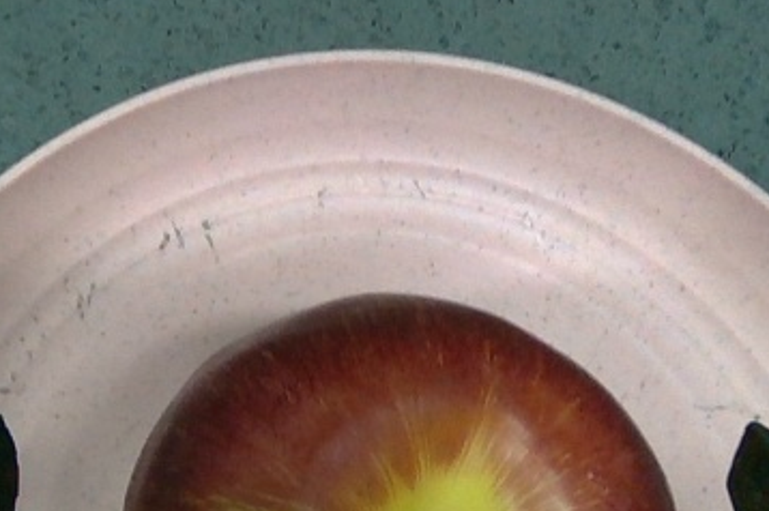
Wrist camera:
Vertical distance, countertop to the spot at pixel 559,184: 0.019 m.
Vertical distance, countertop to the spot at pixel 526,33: 0.000 m.
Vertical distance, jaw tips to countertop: 0.079 m.
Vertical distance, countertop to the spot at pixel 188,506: 0.075 m.
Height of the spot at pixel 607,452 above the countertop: 0.076 m.
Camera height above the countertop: 0.179 m.
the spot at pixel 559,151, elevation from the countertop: 0.023 m.
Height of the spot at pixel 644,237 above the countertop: 0.018 m.
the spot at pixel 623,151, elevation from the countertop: 0.027 m.
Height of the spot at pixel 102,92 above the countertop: 0.000 m.
